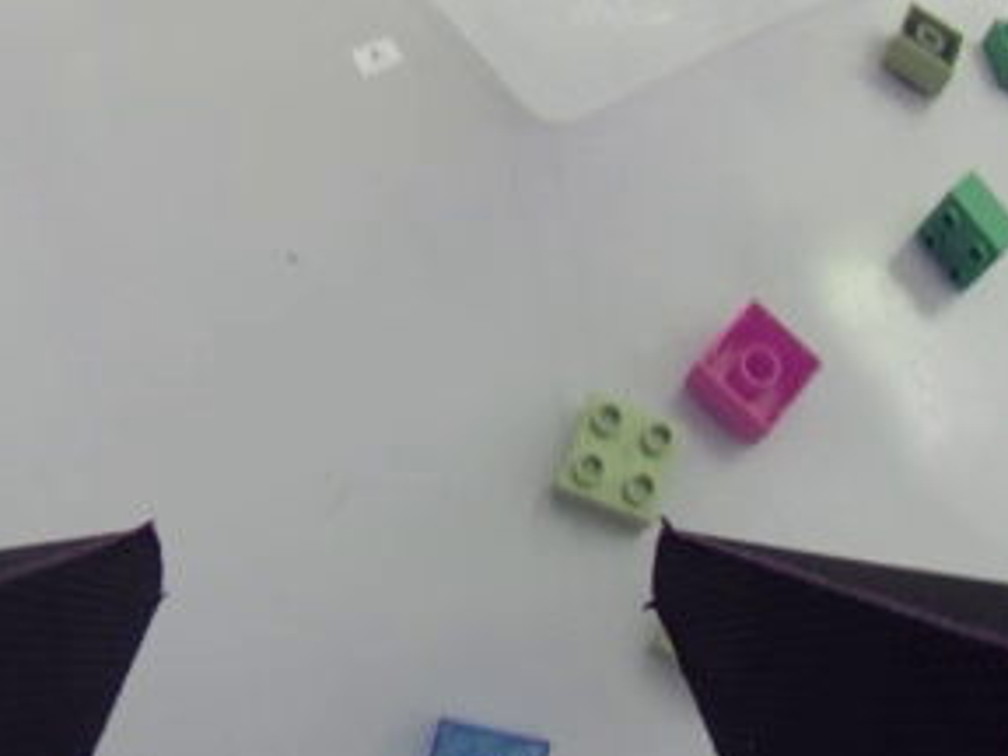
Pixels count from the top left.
Jaw opening for the lime four-stud brick?
=> 3.0 centimetres
